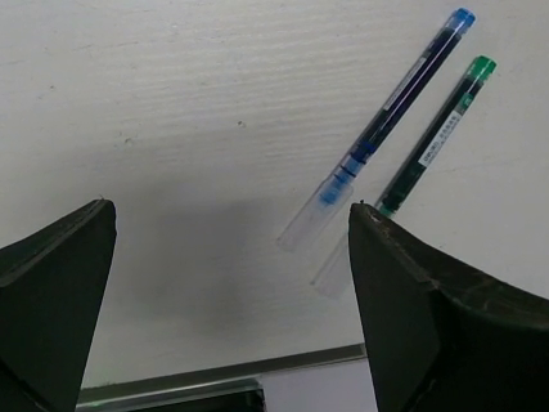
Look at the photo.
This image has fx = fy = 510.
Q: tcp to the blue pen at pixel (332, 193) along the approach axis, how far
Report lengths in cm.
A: Around 6.3 cm forward.
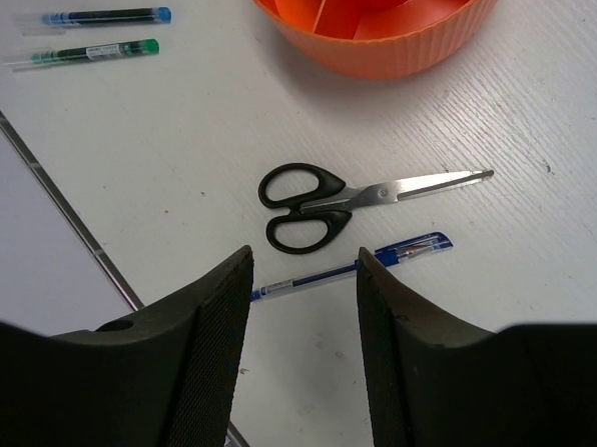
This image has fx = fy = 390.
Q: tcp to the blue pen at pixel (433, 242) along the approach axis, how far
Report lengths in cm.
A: Around 6.9 cm forward.
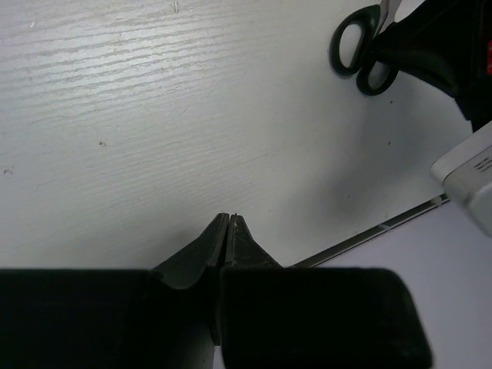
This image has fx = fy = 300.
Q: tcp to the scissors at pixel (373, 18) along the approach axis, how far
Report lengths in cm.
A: Around 16.7 cm forward.
